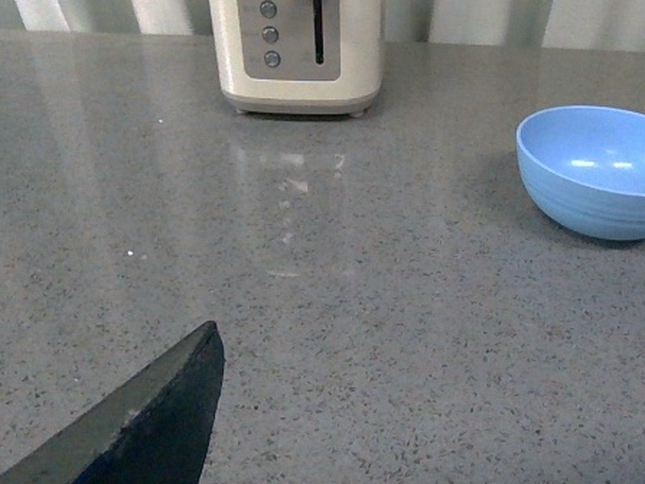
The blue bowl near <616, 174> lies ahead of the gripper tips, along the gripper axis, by 13 inches.
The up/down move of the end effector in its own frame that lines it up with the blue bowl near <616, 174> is 5 inches down.
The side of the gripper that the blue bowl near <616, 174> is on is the right.
